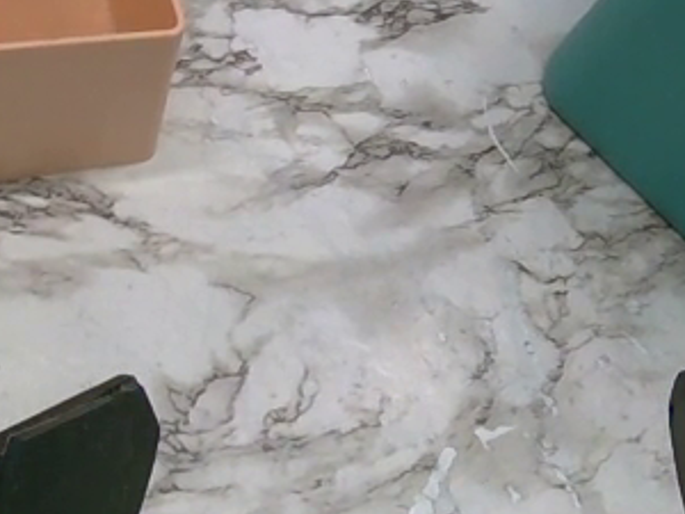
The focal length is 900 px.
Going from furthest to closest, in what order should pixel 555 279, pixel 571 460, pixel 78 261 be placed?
pixel 555 279 > pixel 571 460 > pixel 78 261

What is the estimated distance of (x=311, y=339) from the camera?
1.161ft

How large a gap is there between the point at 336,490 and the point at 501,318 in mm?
103

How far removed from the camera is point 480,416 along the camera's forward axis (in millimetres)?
362

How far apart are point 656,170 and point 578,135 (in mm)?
44

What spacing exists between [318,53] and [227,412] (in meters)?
0.164

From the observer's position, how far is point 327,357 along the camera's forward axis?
35.3 cm

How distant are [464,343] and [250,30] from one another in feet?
0.535

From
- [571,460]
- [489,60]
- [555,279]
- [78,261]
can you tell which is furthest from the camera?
[489,60]

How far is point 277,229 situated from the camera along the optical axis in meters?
0.367

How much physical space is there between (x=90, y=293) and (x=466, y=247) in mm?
155

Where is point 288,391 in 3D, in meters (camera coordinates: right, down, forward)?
(-0.020, 0.051, 0.344)

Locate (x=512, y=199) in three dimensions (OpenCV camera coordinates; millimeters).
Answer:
(78, -26, 404)

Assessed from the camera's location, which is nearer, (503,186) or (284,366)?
(284,366)

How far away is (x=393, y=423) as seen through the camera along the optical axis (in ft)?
1.150

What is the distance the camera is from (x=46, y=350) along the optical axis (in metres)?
0.326

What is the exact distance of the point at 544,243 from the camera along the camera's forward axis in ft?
1.314

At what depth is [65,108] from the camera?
30.6 cm

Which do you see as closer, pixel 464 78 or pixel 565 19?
pixel 464 78

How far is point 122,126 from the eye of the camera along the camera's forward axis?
32.9 centimetres

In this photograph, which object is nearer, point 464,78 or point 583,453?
point 583,453

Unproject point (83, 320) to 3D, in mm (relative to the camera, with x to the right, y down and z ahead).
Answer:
(-92, 23, 333)

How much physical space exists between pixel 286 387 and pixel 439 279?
8.1 cm
